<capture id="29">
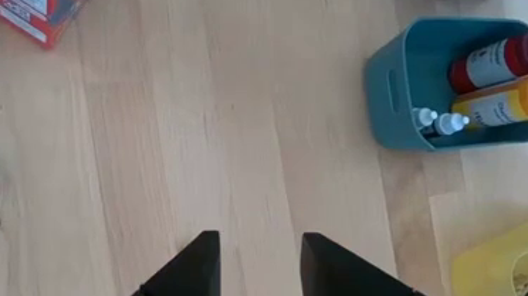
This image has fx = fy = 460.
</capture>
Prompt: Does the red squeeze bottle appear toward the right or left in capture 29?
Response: right

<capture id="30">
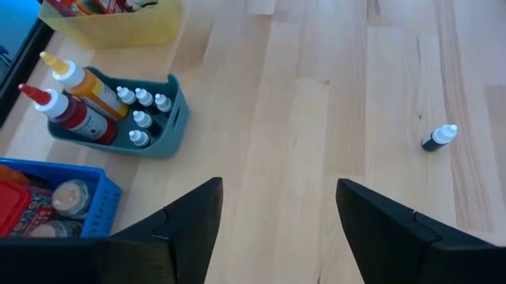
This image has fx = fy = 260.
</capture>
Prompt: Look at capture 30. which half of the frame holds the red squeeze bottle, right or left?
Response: left

